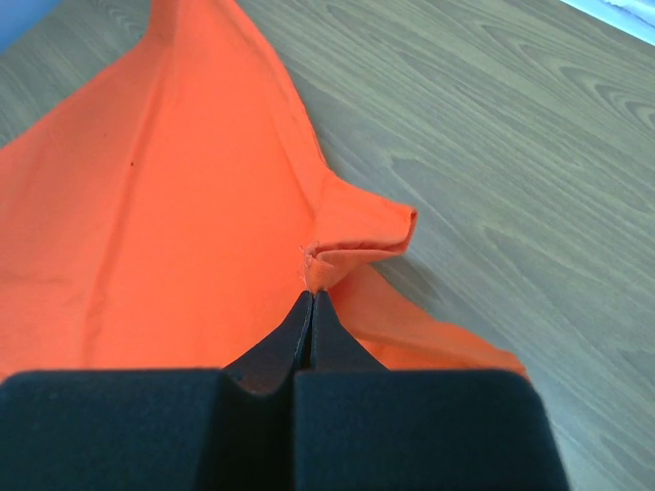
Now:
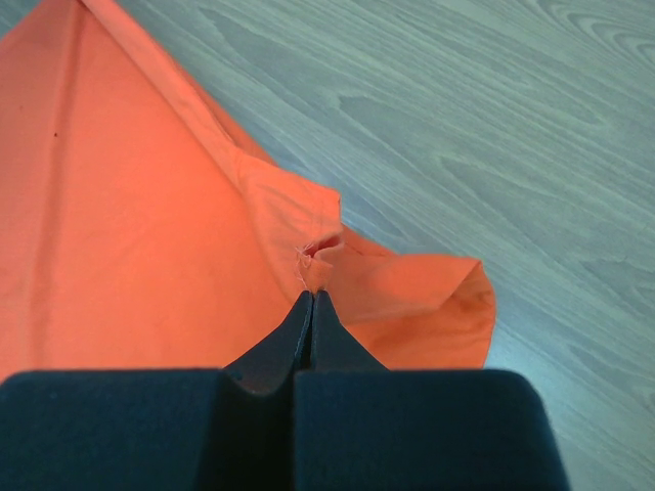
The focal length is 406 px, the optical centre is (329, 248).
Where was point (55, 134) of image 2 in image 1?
[132, 163]
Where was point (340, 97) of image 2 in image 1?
[393, 158]
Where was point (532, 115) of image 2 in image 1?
[581, 196]
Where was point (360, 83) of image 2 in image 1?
[414, 147]
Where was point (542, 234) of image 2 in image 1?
[581, 317]
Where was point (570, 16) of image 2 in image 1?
[628, 104]
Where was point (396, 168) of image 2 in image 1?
[440, 232]
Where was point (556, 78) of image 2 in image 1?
[608, 162]
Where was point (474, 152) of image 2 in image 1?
[518, 226]
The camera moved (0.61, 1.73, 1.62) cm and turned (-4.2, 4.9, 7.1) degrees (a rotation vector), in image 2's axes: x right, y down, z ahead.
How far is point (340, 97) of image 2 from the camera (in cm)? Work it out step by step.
Match in image 1: (393, 158)
Lens distortion: small
Without the rotation = (393, 158) rotated by (4.2, -4.9, -7.1) degrees = (345, 122)
Disparity in y = 122 - 97 = 25 px
Pixels from centre = 122 - 248 = -126 px
Depth = (focal length · move down - pixels from centre · move ahead) / disparity = (406 · 1.73 - (-126) · 1.62) / 25 = (702.38 - (-204.12)) / 25 = 906.5 / 25 = 36.3 cm
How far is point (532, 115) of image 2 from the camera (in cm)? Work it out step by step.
Match in image 1: (581, 196)
Lens distortion: small
Without the rotation = (581, 196) rotated by (4.2, -4.9, -7.1) degrees = (529, 141)
Disparity in y = 141 - 115 = 26 px
Pixels from centre = 141 - 248 = -107 px
Depth = (focal length · move down - pixels from centre · move ahead) / disparity = (406 · 1.73 - (-107) · 1.62) / 26 = (702.38 - (-173.34)) / 26 = 875.72 / 26 = 33.7 cm
